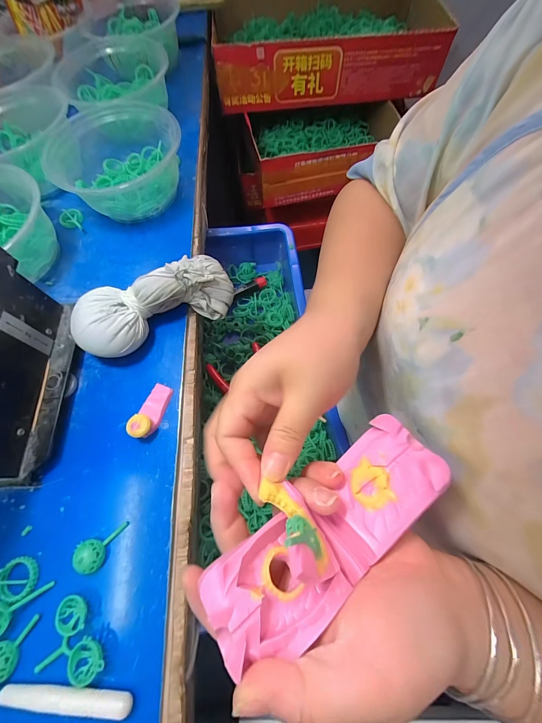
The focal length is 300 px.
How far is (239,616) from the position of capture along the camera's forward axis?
127 mm

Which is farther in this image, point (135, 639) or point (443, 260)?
point (135, 639)

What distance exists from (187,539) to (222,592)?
10.9cm

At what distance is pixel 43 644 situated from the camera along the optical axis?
203 millimetres

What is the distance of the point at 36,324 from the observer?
0.25 metres

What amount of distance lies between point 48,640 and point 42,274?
304 millimetres

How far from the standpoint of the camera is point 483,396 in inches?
6.57

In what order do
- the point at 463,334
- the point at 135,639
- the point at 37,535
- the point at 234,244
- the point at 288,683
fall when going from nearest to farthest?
the point at 288,683 → the point at 463,334 → the point at 135,639 → the point at 37,535 → the point at 234,244

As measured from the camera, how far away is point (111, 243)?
321 mm

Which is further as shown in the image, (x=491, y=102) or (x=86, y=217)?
(x=86, y=217)

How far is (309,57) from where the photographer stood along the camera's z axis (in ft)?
1.53

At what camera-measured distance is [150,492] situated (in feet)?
0.77

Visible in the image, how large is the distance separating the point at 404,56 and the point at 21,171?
609 millimetres

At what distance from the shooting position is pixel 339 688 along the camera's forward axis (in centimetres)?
11.6

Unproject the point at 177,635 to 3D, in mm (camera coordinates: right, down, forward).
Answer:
(-62, 181, 205)

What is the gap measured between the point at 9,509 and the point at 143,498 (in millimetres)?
103

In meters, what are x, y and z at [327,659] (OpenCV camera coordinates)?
(0.023, 0.119, 0.124)

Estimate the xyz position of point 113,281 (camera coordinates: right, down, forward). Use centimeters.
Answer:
(-16.1, -8.3, 30.2)

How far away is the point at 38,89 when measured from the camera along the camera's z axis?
1.047 ft

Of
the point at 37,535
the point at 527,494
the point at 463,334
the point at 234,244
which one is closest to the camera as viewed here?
the point at 527,494

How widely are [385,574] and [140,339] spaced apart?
236mm

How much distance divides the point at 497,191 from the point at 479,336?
0.259 ft

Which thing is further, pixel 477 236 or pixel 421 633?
pixel 477 236
